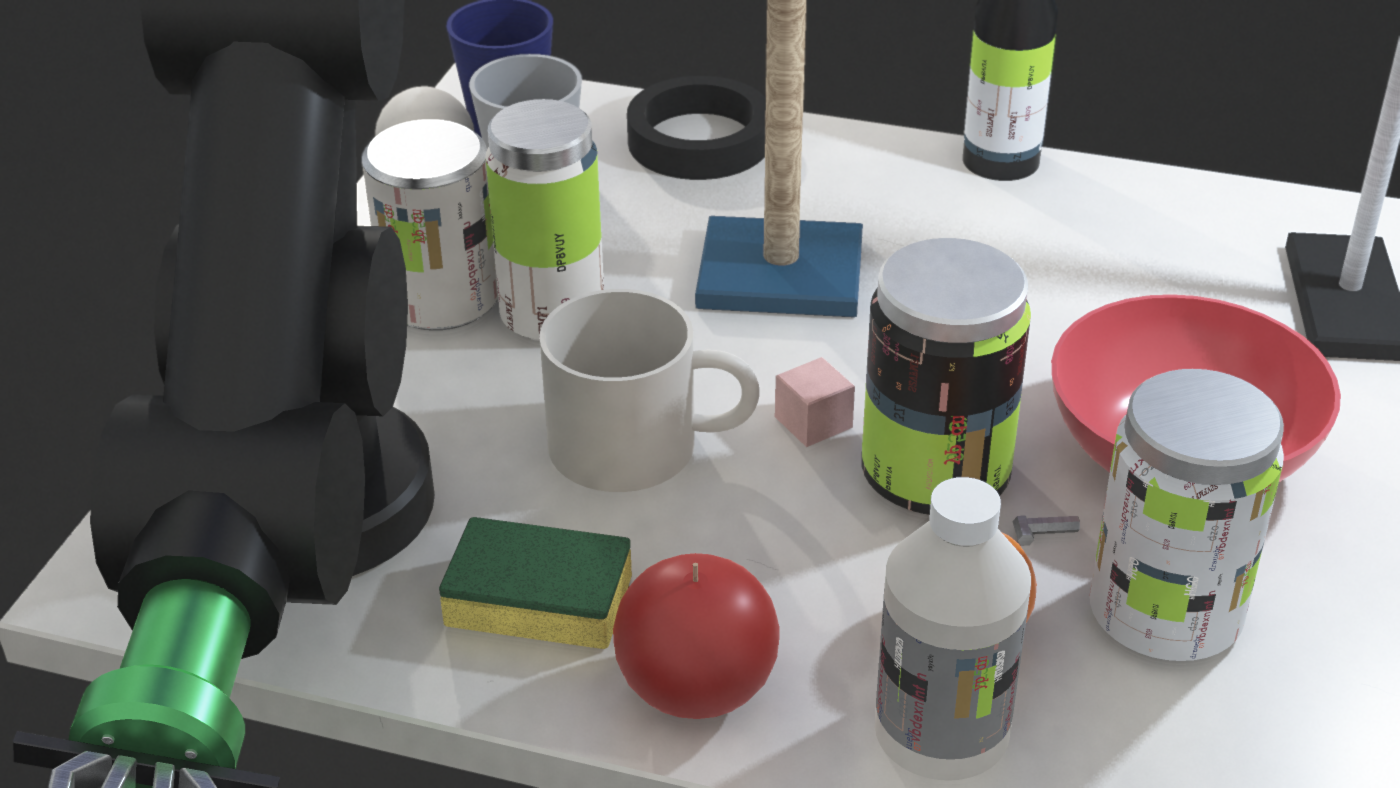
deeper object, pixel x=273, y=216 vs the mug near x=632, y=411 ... the mug near x=632, y=411
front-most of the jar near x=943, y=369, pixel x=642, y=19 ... the jar near x=943, y=369
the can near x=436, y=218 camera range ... 1123mm
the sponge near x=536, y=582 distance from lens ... 965mm
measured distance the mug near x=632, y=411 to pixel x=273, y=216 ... 230mm
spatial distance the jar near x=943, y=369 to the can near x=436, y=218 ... 329mm
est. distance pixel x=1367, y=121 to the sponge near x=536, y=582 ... 2022mm
